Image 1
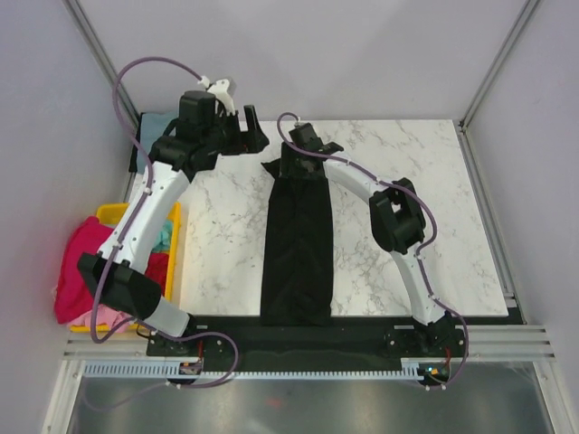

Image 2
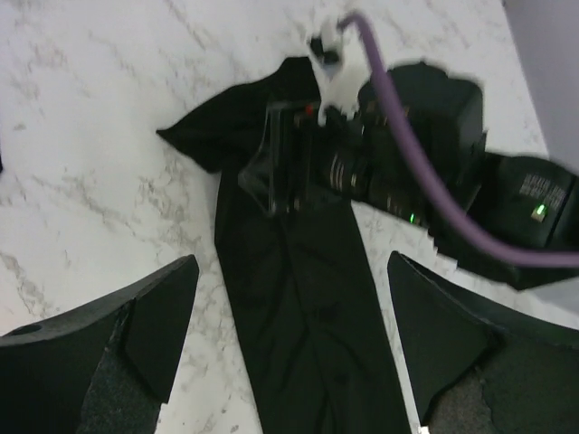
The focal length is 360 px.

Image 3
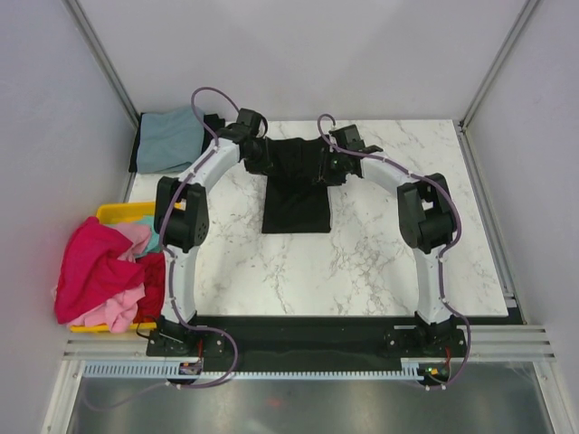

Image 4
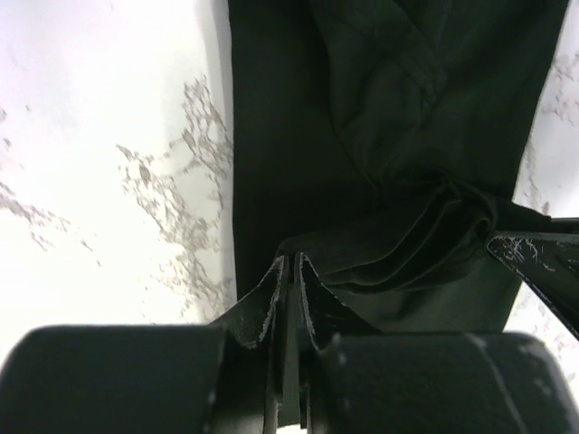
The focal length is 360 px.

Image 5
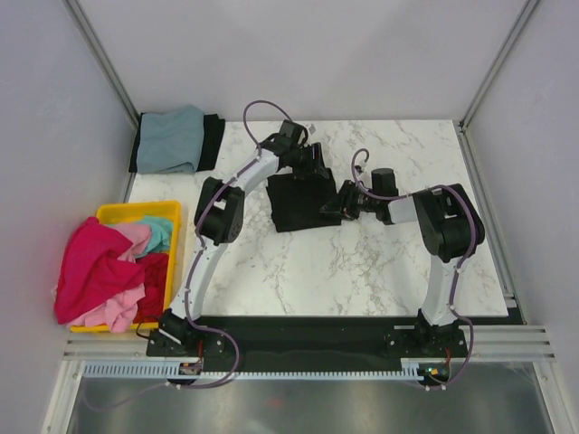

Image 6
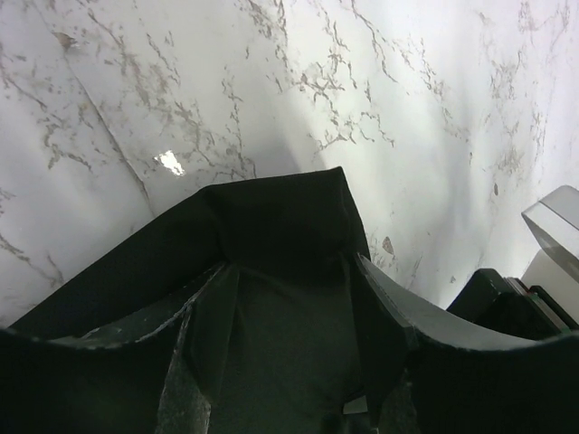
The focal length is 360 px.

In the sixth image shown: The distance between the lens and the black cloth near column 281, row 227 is one hundred forty-eight millimetres.
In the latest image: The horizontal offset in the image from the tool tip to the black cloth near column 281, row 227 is four millimetres left.
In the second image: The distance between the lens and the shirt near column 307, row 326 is four hundred forty-nine millimetres.
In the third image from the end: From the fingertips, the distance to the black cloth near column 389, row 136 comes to one hundred two millimetres.
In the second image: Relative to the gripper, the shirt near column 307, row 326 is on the right.
